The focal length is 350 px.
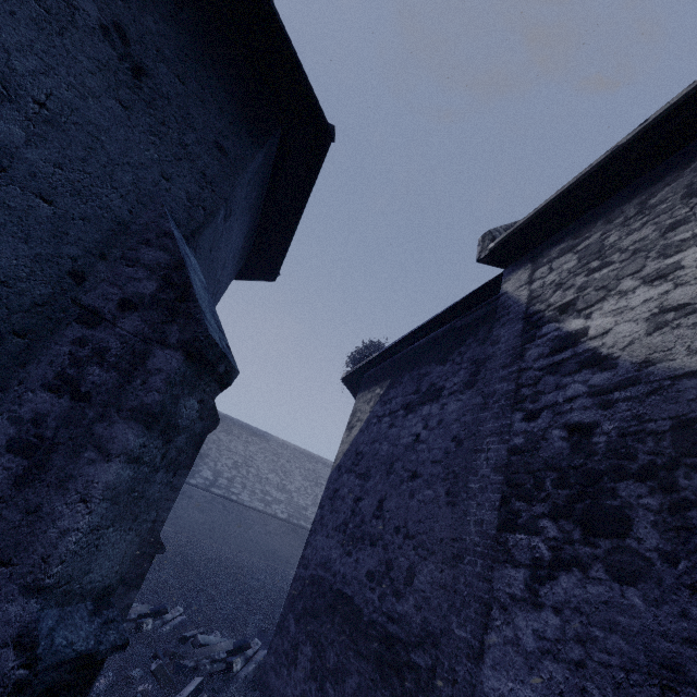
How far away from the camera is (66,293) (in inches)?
104

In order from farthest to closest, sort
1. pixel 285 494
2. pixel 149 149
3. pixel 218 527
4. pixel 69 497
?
pixel 285 494 → pixel 218 527 → pixel 149 149 → pixel 69 497

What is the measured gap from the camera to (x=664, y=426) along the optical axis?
84.1 inches

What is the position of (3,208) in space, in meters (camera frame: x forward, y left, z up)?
(2.32, 2.30, 0.93)

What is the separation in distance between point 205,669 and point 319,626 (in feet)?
7.65

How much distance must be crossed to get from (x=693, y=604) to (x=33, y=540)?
11.1 feet

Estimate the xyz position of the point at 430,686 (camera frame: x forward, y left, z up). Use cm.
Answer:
(360, -85, -350)

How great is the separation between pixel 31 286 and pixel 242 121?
280 cm

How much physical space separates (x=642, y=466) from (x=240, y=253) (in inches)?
232

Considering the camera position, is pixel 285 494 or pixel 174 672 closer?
pixel 174 672

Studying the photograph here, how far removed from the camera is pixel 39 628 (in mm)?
1719

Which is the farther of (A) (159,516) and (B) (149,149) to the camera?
(A) (159,516)

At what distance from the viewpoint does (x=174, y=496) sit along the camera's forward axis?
5.12 m

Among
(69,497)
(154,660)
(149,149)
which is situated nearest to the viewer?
(69,497)

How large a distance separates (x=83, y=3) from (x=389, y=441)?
6702mm

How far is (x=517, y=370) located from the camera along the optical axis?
11.6 ft

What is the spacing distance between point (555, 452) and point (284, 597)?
16.0 metres

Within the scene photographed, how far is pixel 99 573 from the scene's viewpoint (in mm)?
2107

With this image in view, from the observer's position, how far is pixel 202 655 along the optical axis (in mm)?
6625

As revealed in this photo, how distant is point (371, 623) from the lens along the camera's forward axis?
482cm

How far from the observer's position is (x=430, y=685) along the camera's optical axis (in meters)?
3.61

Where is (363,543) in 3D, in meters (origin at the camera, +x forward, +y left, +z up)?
(5.90, -0.25, -3.31)

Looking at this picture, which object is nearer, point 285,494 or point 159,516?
point 159,516
